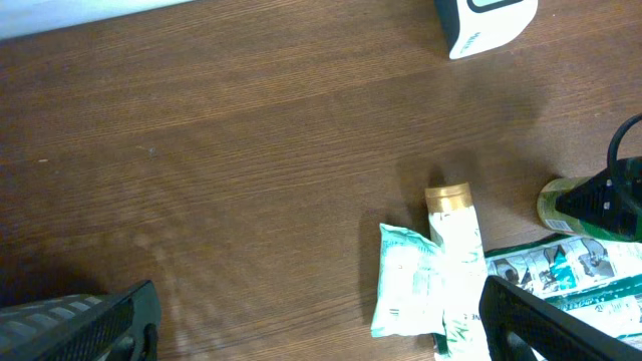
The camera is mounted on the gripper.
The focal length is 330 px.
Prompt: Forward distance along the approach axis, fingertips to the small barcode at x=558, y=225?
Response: 23 centimeters in the pointing direction.

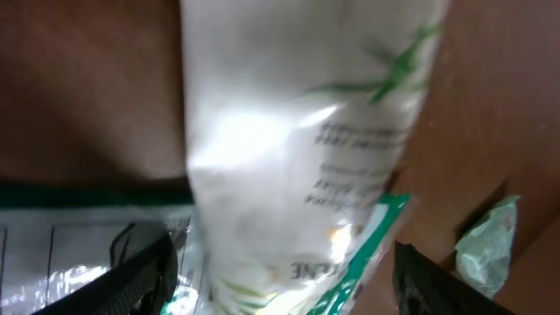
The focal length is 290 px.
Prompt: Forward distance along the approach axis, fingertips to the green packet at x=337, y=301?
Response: 7 centimeters in the pointing direction.

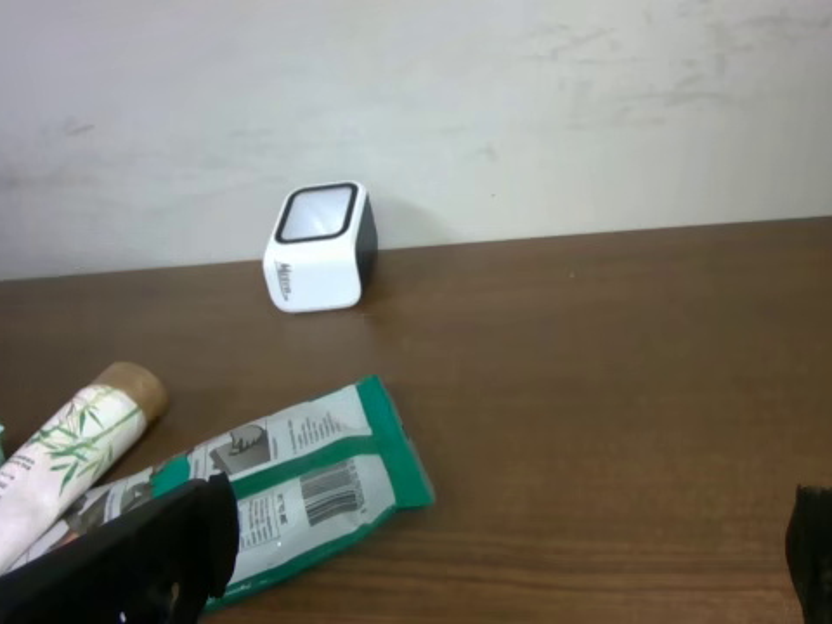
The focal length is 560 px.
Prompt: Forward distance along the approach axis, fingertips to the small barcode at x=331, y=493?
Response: 17 centimeters in the pointing direction.

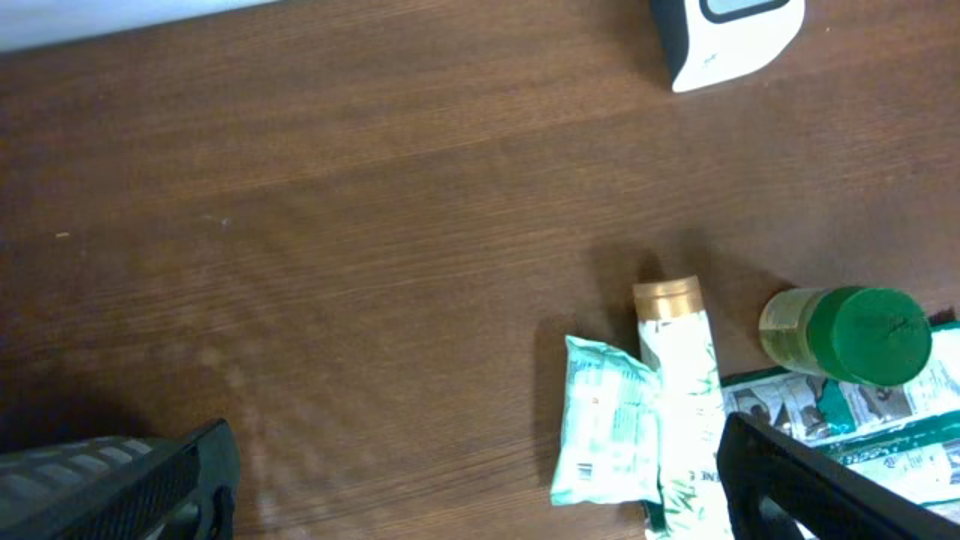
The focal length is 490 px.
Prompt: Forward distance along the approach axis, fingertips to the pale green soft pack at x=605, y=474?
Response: 19 centimeters in the pointing direction.

